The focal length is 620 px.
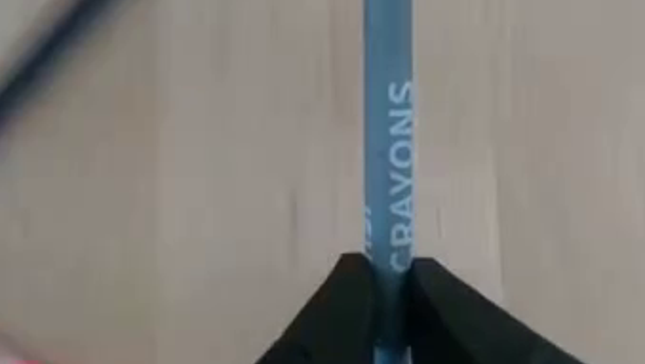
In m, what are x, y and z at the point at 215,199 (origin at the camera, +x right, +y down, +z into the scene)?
(-0.029, 0.005, 0.165)

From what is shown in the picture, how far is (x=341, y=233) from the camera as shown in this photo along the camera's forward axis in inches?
6.61

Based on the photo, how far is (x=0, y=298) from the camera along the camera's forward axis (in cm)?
15.2

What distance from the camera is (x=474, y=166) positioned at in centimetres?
17.7

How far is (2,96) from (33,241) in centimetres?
3.9

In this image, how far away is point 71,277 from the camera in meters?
0.156

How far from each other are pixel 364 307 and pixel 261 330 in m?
0.082

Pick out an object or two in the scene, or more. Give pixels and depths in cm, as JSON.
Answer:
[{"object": "grey-blue crayon", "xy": [383, 90], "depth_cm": 9.9}]

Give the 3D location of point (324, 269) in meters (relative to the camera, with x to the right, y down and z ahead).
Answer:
(0.001, 0.024, 0.165)

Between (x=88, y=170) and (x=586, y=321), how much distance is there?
0.144 meters

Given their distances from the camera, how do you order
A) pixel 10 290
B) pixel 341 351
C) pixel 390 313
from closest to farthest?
pixel 341 351
pixel 390 313
pixel 10 290

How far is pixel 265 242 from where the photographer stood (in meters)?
0.164

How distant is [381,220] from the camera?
0.325ft

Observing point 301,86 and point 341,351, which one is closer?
point 341,351

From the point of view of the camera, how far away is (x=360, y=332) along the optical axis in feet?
0.251

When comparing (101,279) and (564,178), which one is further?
(564,178)

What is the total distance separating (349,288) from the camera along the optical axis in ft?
0.297

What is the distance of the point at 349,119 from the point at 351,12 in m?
0.032
